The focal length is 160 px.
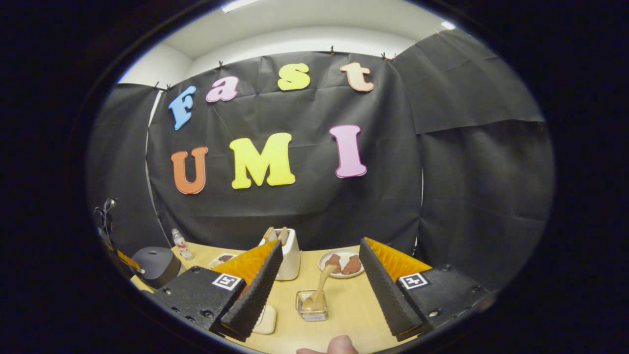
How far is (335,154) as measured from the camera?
0.813 meters

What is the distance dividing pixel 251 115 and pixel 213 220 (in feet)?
2.429

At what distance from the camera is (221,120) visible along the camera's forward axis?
0.758 meters

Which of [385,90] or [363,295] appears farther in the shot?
[385,90]

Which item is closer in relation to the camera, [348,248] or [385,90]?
[348,248]

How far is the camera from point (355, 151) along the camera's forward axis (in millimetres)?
813

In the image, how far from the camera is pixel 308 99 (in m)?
0.810

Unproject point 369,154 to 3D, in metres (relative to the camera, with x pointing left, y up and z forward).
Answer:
(-0.291, 0.165, 0.822)

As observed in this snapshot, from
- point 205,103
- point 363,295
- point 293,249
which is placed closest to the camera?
point 363,295

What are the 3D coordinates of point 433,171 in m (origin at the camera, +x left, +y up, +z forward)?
(-0.648, 0.055, 0.695)

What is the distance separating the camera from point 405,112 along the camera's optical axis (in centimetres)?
78.6

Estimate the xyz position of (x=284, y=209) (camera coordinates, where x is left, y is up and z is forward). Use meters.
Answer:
(0.170, -0.175, 0.804)

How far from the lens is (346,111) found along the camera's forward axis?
2.680 feet

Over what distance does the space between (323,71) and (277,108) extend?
1.449 feet

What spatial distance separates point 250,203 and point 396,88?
123.9 cm

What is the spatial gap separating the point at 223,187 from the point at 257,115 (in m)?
0.501

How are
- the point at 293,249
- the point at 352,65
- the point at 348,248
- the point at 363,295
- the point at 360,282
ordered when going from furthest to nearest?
the point at 352,65, the point at 348,248, the point at 293,249, the point at 360,282, the point at 363,295

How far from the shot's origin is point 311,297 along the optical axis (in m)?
0.306

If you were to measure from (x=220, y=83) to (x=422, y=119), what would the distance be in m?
1.335

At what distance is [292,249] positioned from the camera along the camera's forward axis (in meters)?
0.520

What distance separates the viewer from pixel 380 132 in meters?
0.820

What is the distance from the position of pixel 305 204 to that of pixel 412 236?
727 mm

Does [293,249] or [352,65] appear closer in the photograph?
[293,249]
